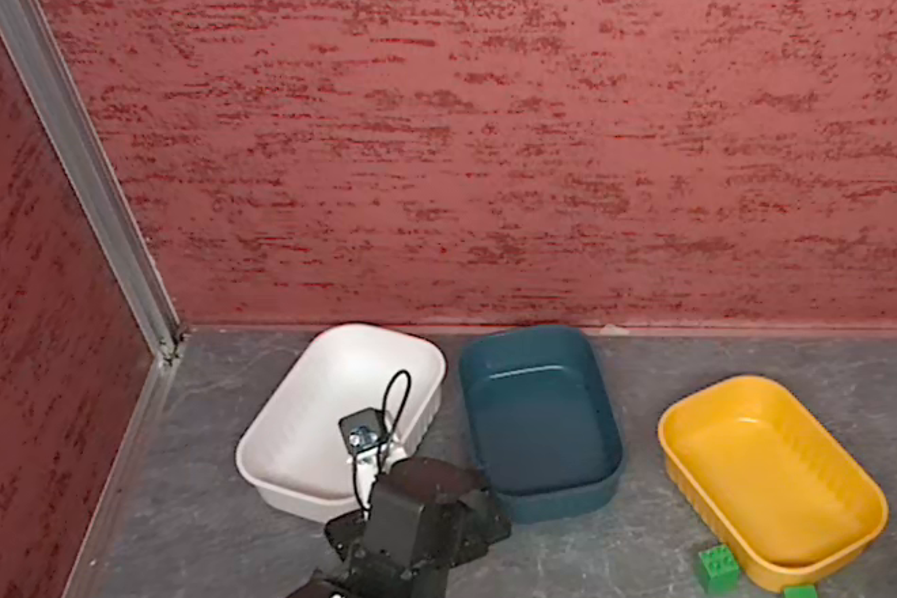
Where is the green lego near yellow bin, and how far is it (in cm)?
(720, 572), 98.5 cm
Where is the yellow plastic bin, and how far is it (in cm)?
(769, 480), 110.8 cm
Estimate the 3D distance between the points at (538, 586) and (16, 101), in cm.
71.1
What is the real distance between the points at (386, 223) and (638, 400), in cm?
36.0
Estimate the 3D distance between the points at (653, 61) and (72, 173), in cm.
63.4
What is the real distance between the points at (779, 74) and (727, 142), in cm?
9.2
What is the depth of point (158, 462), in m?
1.127
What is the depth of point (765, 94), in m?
1.004
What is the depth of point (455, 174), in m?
1.084
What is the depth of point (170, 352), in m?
1.257
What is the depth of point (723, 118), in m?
1.025
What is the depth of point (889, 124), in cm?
103.0
